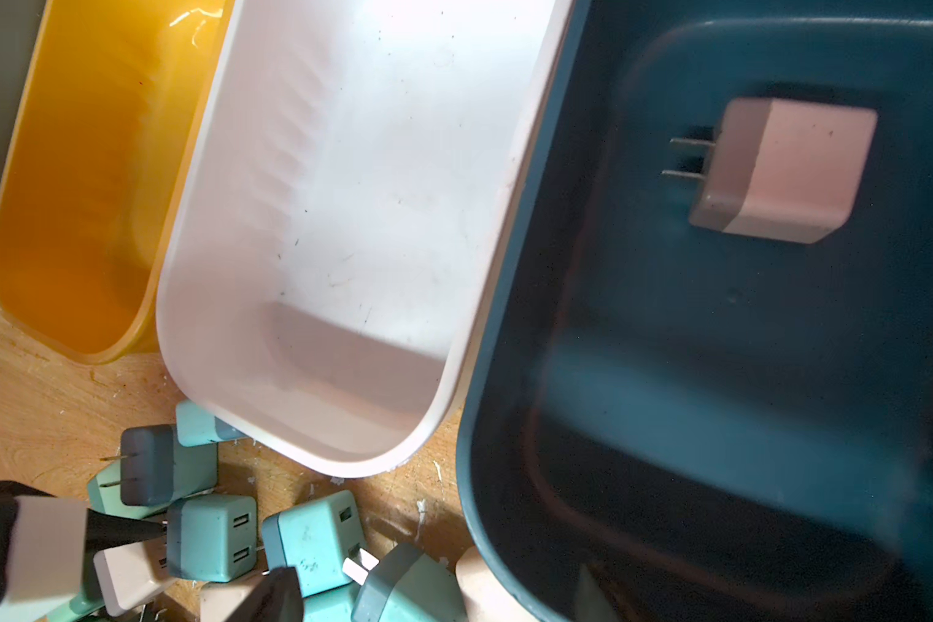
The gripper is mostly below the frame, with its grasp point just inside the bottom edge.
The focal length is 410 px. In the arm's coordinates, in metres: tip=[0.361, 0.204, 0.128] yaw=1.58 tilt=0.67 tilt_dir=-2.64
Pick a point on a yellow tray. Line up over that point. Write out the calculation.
Yellow tray: at (73, 216)
Where the gripper would land: (494, 525)
Error right in the picture: about -0.315 m
Error up in the picture: about 0.162 m
Picture right, in the arm's axes = (cos(yaw), sin(yaw)) = (cos(1.58), sin(1.58)) = (-0.009, 1.000)
Picture up, in the arm's axes = (-sin(yaw), cos(yaw)) = (-1.000, -0.009)
Move = error right * picture right + error up * picture up = -0.315 * (-0.009, 1.000) + 0.162 * (-1.000, -0.009) = (-0.159, -0.316) m
New position = tip + move = (0.361, 0.204) + (-0.159, -0.316) = (0.202, -0.112) m
Length of the move = sqrt((-0.159)^2 + (-0.316)^2) = 0.354 m
Lined up to begin with (within 0.02 m)? 0.354 >= 0.02, so no
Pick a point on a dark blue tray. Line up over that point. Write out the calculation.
Dark blue tray: at (691, 388)
Where the gripper would land: (494, 525)
Error right in the picture: about 0.072 m
Error up in the picture: about 0.045 m
Picture right, in the arm's axes = (cos(yaw), sin(yaw)) = (cos(1.58), sin(1.58)) = (-0.009, 1.000)
Picture up, in the arm's axes = (-sin(yaw), cos(yaw)) = (-1.000, -0.009)
Move = error right * picture right + error up * picture up = 0.072 * (-0.009, 1.000) + 0.045 * (-1.000, -0.009) = (-0.046, 0.072) m
New position = tip + move = (0.361, 0.204) + (-0.046, 0.072) = (0.315, 0.276) m
Length of the move = sqrt((-0.046)^2 + 0.072^2) = 0.085 m
Lined up to begin with (within 0.02 m)? 0.085 >= 0.02, so no
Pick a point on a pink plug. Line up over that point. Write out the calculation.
Pink plug: at (781, 168)
Where the gripper would land: (494, 525)
Error right in the picture: about 0.100 m
Error up in the picture: about 0.118 m
Picture right, in the arm's axes = (cos(yaw), sin(yaw)) = (cos(1.58), sin(1.58)) = (-0.009, 1.000)
Picture up, in the arm's axes = (-sin(yaw), cos(yaw)) = (-1.000, -0.009)
Move = error right * picture right + error up * picture up = 0.100 * (-0.009, 1.000) + 0.118 * (-1.000, -0.009) = (-0.119, 0.099) m
New position = tip + move = (0.361, 0.204) + (-0.119, 0.099) = (0.242, 0.303) m
Length of the move = sqrt((-0.119)^2 + 0.099^2) = 0.155 m
Lined up to begin with (within 0.02 m)? 0.155 >= 0.02, so no
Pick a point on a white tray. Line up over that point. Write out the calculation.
White tray: at (339, 216)
Where the gripper would land: (494, 525)
Error right in the picture: about -0.107 m
Error up in the picture: about 0.143 m
Picture right, in the arm's axes = (cos(yaw), sin(yaw)) = (cos(1.58), sin(1.58)) = (-0.009, 1.000)
Picture up, in the arm's axes = (-sin(yaw), cos(yaw)) = (-1.000, -0.009)
Move = error right * picture right + error up * picture up = -0.107 * (-0.009, 1.000) + 0.143 * (-1.000, -0.009) = (-0.142, -0.108) m
New position = tip + move = (0.361, 0.204) + (-0.142, -0.108) = (0.219, 0.096) m
Length of the move = sqrt((-0.142)^2 + (-0.108)^2) = 0.178 m
Lined up to begin with (within 0.02 m)? 0.178 >= 0.02, so no
